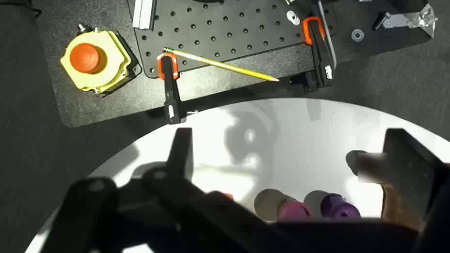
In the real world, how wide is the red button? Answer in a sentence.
The physical width of the red button comes out to 1.6 in.
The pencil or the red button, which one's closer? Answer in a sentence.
For the red button versus the pencil, closer to the camera is the red button.
